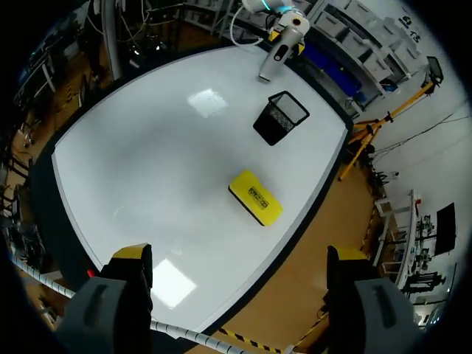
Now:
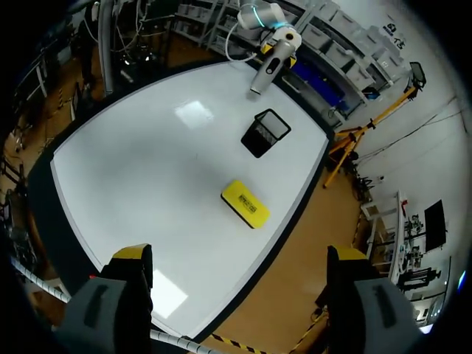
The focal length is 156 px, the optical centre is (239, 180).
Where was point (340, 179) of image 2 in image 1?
[355, 172]
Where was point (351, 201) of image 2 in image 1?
[365, 196]
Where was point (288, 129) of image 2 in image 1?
[306, 114]
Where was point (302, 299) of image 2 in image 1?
[309, 295]
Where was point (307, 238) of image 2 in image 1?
[320, 232]
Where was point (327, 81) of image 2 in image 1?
[344, 70]
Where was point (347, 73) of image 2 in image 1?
[365, 63]
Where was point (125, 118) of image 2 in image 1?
[127, 105]
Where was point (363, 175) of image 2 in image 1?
[379, 170]
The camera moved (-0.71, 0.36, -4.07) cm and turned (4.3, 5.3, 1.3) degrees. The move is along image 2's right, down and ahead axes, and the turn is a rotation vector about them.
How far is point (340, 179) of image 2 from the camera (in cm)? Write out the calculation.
In image 1: (355, 172)
Lens distortion: too large to triangulate
Depth by eye ≈ 188.9 cm
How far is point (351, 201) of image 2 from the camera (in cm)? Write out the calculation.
In image 1: (365, 196)
Lens distortion: too large to triangulate
Depth by eye ≈ 183.8 cm
